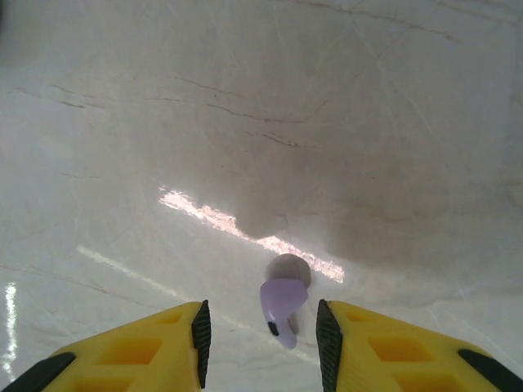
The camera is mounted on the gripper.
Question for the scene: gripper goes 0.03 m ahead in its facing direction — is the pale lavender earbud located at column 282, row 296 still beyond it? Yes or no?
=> no
